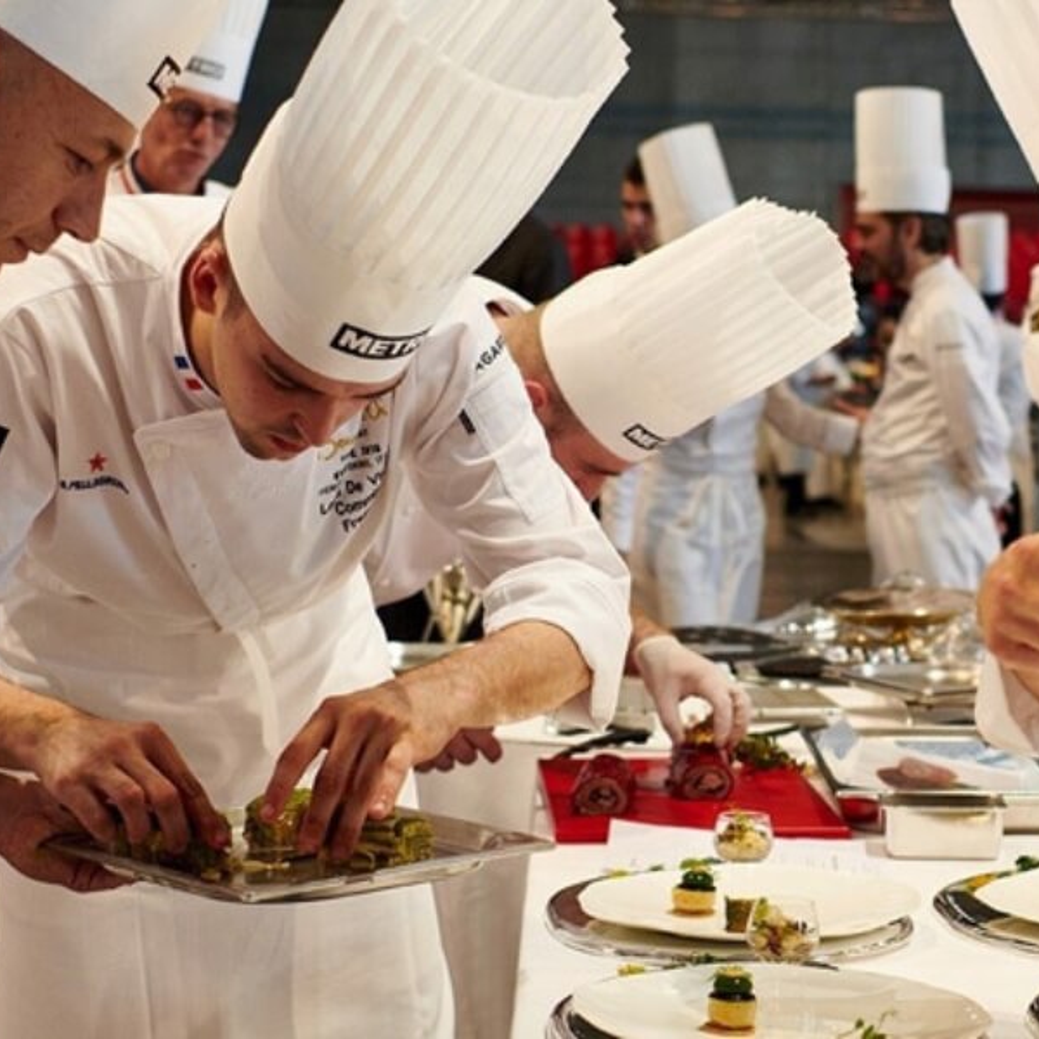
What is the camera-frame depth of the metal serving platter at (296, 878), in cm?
173.2
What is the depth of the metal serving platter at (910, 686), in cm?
346.9
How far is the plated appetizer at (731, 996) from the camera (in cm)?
166.0
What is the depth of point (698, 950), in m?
1.963
